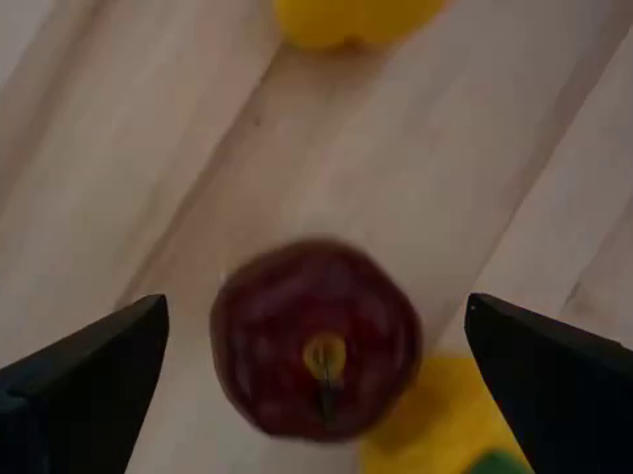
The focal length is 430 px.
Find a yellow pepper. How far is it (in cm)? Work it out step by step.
Pixel: (323, 24)
Edge pixels: (280, 24), (422, 24)
Span in the image = 422 - 280 = 142 px
True span: about 5.5 cm
Depth = focal length * true span / span in the image = 430 * 5.5 / 142 = 16.7 cm
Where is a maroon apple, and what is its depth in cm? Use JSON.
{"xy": [314, 303], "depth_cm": 14.6}
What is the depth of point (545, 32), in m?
0.203
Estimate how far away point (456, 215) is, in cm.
20.4
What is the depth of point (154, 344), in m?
0.098
